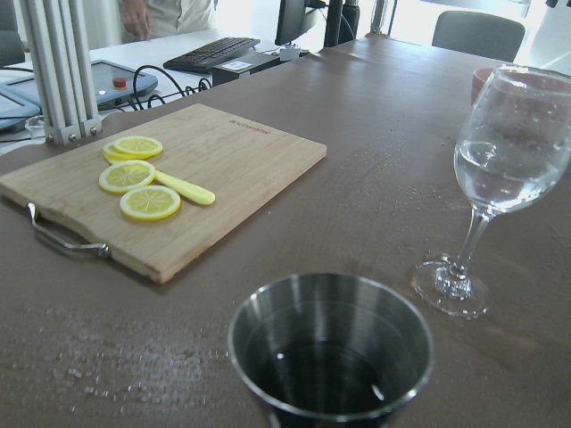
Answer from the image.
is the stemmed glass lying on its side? no, it's standing upright on the table.
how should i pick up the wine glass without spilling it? grip the stem gently, keep it upright
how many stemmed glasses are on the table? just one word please one
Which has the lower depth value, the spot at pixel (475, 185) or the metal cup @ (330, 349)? The metal cup @ (330, 349)
